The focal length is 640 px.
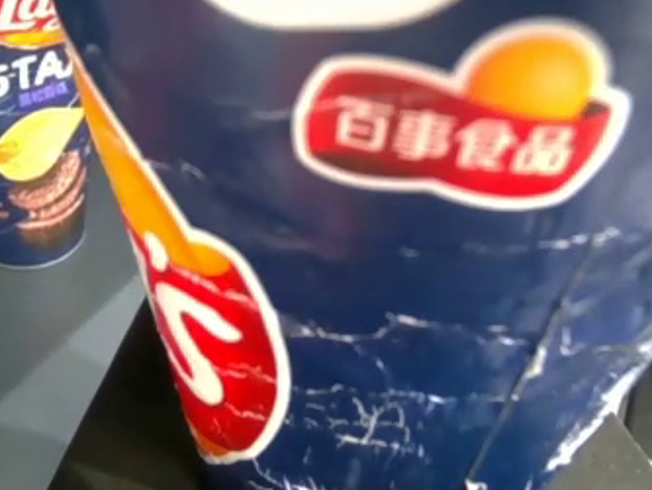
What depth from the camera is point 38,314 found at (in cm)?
33.4

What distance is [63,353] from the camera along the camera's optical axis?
1.060ft

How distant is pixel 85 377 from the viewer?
0.318m

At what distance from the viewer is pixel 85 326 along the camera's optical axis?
0.338 metres

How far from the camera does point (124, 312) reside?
13.83 inches

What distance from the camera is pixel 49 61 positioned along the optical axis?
27.5 cm

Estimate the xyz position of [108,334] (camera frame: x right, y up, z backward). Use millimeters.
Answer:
(-117, -48, -339)

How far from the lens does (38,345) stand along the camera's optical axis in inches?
12.66

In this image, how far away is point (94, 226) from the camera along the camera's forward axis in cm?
38.8

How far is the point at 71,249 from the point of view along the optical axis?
367 millimetres
